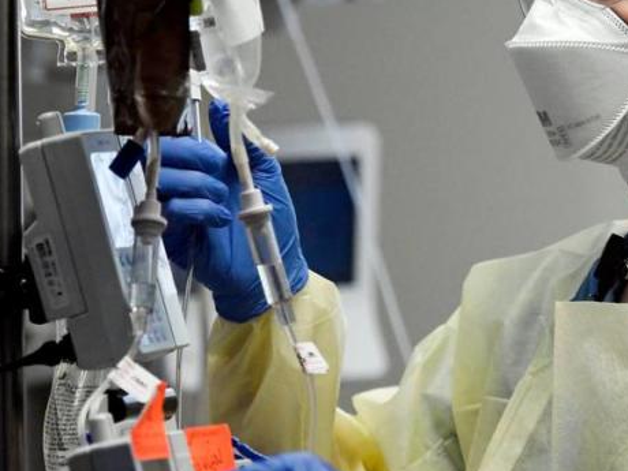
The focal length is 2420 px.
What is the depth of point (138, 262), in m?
1.425
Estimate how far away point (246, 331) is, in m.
1.810
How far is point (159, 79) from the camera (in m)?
1.382
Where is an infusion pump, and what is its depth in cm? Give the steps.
Location: (93, 247)
Endpoints: (49, 113), (126, 351)
Size in pixels = sqrt((126 - 49)^2 + (351 - 113)^2) = 250 px
Actual size: about 14.9 cm
Depth = focal length * actual size / size in pixels = 2420 * 14.9 / 250 = 144.2 cm
